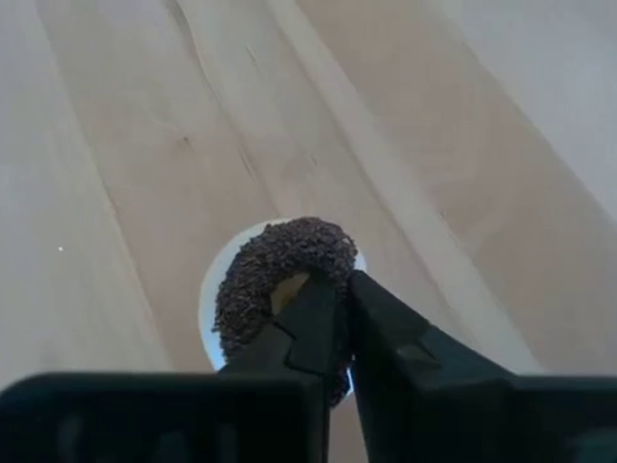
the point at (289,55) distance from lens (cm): 16.1
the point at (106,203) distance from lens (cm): 13.9
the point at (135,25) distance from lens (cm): 16.6
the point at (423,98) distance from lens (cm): 15.6
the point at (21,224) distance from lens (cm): 13.6
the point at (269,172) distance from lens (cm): 14.4
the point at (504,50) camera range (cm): 16.4
